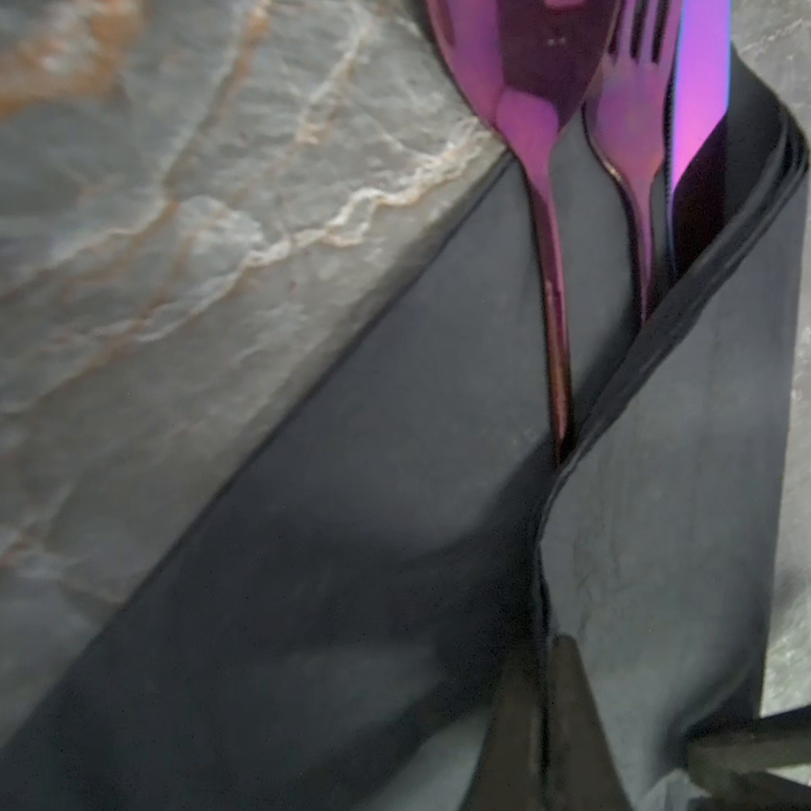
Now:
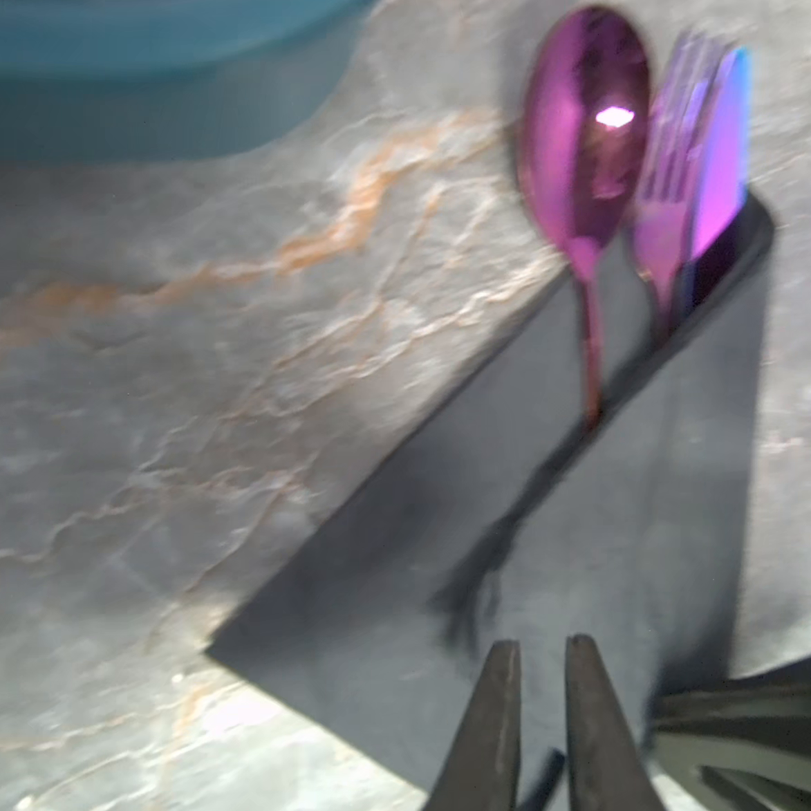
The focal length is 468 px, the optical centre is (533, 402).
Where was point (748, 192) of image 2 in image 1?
[740, 63]
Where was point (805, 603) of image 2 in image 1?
[801, 580]
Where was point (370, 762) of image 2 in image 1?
out of view
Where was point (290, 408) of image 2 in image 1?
out of view
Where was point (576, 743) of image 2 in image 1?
on the gripper
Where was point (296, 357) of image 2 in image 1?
out of view
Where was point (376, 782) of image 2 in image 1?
out of view
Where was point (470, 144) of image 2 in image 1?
out of view
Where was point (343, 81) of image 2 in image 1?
out of view
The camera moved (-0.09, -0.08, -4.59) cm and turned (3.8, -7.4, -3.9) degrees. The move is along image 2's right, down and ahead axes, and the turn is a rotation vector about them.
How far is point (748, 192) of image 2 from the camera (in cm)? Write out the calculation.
In image 1: (740, 63)
Lens distortion: small, but non-square pixels can throw off triangulation
Depth ≈ 15.8 cm
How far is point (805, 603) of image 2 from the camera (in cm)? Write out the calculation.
In image 1: (801, 580)
Lens distortion: small, but non-square pixels can throw off triangulation
Depth ≈ 20.2 cm
